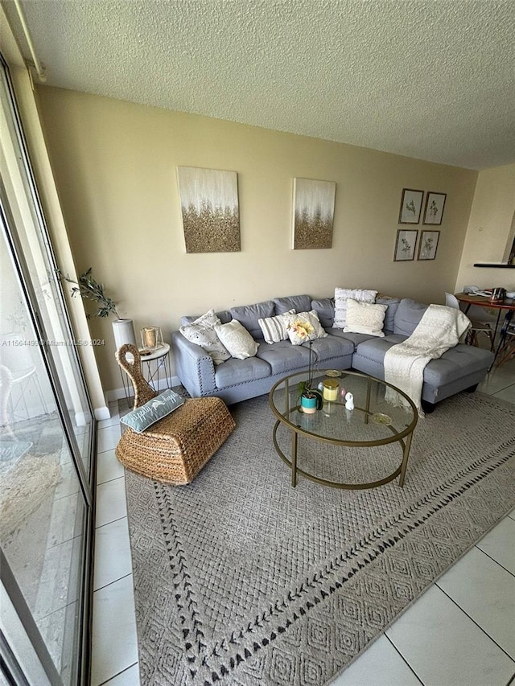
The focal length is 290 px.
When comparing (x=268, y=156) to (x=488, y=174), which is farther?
(x=488, y=174)

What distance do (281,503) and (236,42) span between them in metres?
2.67

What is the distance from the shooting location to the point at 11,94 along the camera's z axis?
1.74 m

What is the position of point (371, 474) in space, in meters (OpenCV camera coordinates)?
(0.74, 0.85, 1.86)

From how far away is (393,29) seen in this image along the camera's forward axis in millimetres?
1567

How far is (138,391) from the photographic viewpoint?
197cm

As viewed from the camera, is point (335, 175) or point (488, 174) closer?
point (335, 175)

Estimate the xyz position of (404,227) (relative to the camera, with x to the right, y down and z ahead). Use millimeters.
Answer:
(2110, -1653, 4121)

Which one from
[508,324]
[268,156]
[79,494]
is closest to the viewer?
[79,494]

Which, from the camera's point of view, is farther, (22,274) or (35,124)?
(35,124)

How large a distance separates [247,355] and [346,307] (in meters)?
1.47

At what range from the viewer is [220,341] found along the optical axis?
105 inches

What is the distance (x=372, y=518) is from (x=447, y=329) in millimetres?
2002

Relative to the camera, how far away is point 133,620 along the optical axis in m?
1.18

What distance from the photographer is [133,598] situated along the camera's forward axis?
124 cm

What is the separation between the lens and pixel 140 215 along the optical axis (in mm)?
2541

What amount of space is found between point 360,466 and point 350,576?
28.0 inches

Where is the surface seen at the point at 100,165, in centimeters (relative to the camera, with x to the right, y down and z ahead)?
(-127, -144, 232)

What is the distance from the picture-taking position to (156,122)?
2.41 meters

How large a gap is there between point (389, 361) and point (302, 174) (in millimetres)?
2210

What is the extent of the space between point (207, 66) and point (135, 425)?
2332 millimetres

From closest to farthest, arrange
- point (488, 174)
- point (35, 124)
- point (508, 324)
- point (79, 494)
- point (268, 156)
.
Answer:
point (79, 494)
point (35, 124)
point (268, 156)
point (508, 324)
point (488, 174)

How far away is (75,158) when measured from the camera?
2.23m
